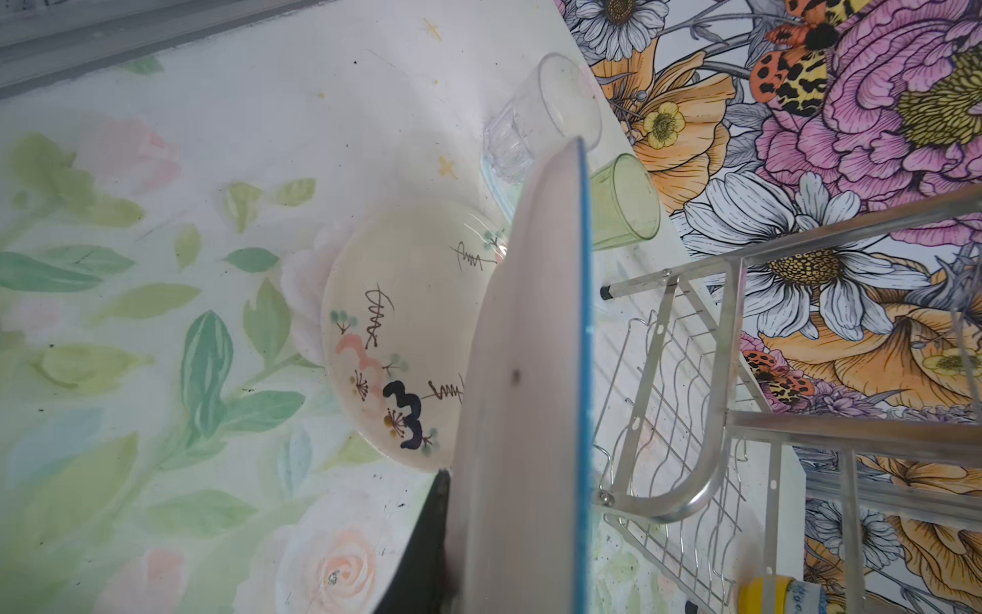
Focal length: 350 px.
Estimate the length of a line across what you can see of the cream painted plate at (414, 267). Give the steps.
True span: about 17.4 cm
Edges: (371, 443), (431, 204)
Span in pixels = sqrt((431 - 371)^2 + (443 - 204)^2) = 246 px
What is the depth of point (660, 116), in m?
0.525
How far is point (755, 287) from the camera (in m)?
0.604
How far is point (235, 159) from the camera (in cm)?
22.3
